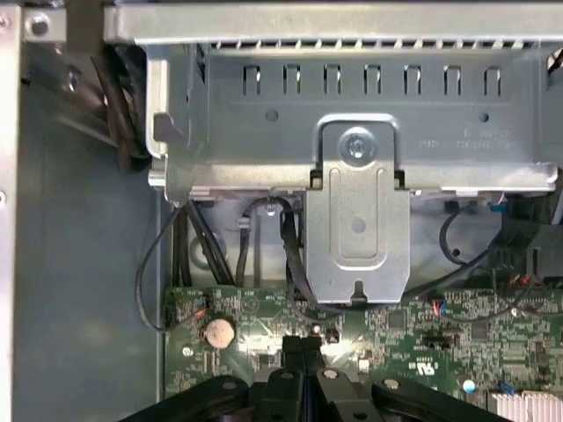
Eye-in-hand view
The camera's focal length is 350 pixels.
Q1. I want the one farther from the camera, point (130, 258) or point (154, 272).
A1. point (154, 272)

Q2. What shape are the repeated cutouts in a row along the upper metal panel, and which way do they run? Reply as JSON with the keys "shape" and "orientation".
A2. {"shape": "narrow slots", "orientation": "vertical"}

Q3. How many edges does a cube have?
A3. A cube has 12 edges.

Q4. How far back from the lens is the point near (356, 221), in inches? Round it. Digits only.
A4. 6

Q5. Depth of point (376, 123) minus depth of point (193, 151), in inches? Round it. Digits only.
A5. 1

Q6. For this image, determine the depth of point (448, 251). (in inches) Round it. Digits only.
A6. 9

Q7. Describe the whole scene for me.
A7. The photo looks into an open metal chassis with electronics inside. A silver metal cage fills the upper part, dark cables run beneath it, and a green circuit board lies below. A black gripper reaches in from the bottom edge.

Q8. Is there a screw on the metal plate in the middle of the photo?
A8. Yes, there is a screw near the top of that plate.

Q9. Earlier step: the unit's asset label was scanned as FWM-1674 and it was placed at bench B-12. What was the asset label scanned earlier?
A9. FWM-1674

